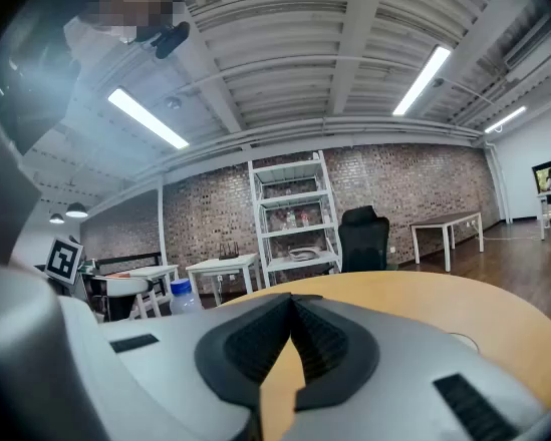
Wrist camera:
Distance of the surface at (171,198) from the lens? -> About 106.8in.
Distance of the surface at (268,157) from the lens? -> About 97.0in.
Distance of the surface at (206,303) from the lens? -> About 88.3in.
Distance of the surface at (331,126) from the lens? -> About 77.9in.
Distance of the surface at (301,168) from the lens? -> About 74.4in.
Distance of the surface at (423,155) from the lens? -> About 81.2in.
